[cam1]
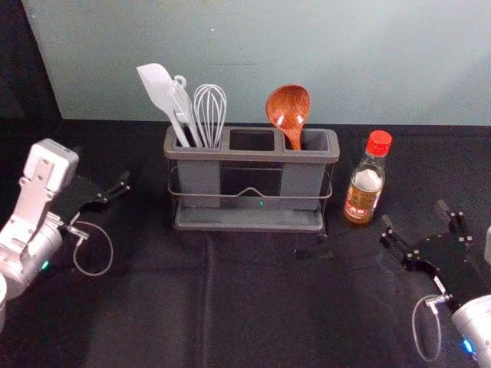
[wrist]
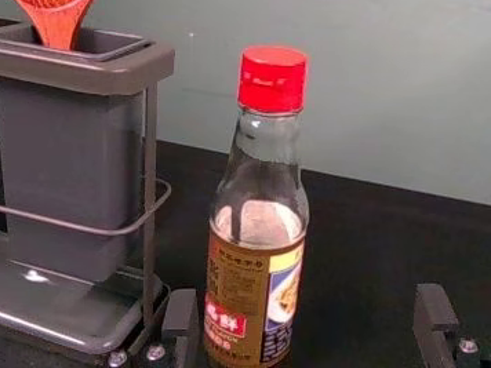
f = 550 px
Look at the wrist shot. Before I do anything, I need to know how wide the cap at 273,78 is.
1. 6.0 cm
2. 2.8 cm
2
